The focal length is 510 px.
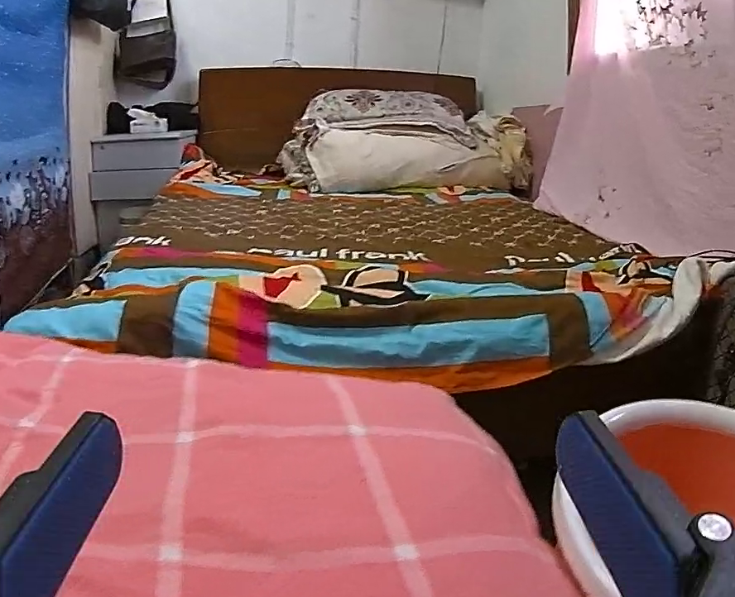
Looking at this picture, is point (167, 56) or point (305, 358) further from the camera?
point (167, 56)

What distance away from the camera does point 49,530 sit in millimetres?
70

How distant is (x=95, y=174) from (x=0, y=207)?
925 millimetres

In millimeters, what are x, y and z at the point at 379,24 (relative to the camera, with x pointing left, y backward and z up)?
(-82, -2395, 1432)

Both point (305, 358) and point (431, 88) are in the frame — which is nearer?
point (305, 358)

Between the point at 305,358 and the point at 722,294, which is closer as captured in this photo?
the point at 305,358

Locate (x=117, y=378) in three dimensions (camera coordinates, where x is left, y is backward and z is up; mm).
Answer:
(182, -338, -60)

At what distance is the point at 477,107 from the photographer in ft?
8.36

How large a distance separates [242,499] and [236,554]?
1.50 inches

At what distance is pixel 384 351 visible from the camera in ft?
2.18

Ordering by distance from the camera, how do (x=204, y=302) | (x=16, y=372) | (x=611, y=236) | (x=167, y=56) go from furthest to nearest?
(x=167, y=56)
(x=611, y=236)
(x=204, y=302)
(x=16, y=372)

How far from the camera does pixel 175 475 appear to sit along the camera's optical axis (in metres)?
0.24

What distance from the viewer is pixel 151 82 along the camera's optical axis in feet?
7.35

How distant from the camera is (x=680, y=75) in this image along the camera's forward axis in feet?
3.82

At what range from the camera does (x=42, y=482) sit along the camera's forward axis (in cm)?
7.4

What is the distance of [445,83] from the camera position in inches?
97.49

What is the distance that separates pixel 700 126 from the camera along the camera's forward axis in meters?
1.12

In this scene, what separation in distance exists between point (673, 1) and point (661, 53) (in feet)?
0.58

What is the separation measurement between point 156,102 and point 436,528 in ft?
8.54

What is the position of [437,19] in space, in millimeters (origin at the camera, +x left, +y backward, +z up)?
(-397, -2425, 1489)

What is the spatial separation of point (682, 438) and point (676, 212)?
1.10 meters

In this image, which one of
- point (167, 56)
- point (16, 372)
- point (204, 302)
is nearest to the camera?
point (16, 372)

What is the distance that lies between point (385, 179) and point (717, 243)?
1275mm
